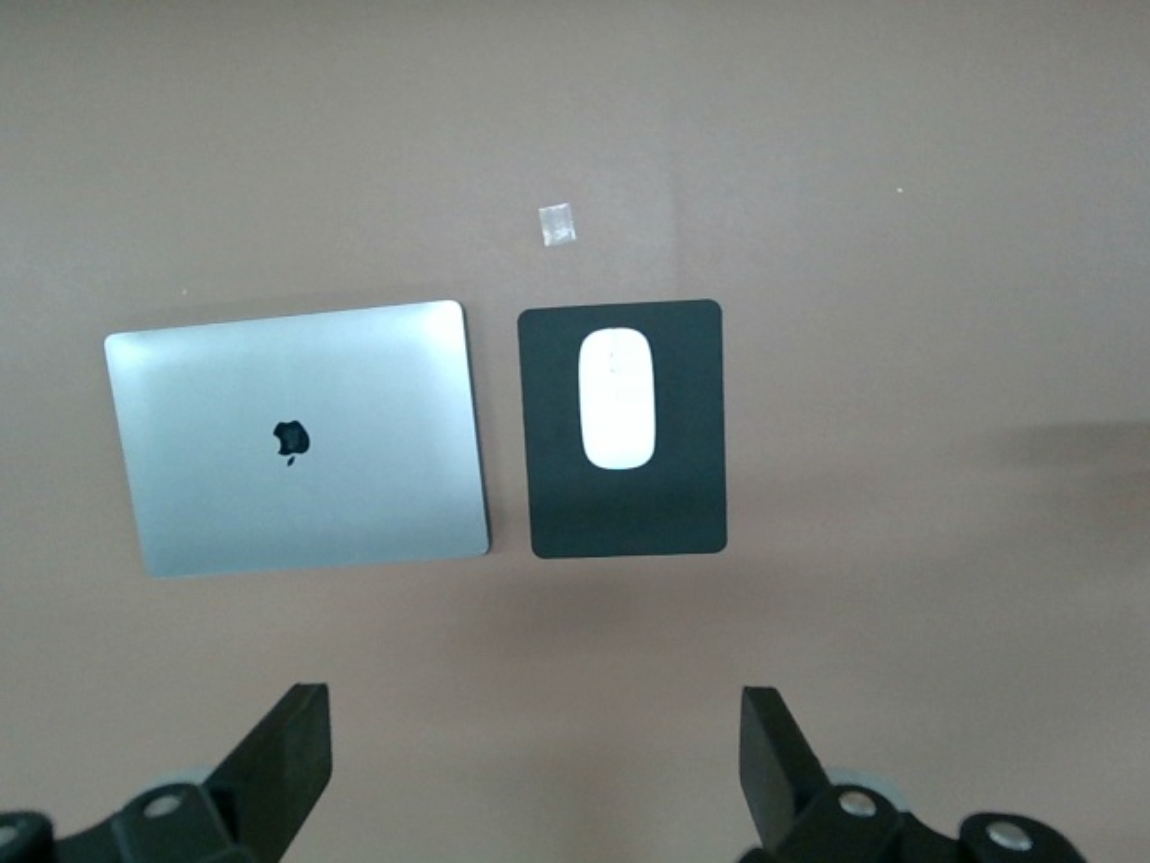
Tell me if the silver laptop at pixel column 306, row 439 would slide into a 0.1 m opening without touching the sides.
No

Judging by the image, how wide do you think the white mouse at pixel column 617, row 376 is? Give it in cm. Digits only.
6

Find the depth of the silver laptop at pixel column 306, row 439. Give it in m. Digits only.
0.57

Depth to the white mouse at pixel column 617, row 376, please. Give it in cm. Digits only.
56

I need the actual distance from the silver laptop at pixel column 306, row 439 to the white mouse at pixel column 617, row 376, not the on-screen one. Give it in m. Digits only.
0.26

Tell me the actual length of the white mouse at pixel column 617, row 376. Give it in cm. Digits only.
11

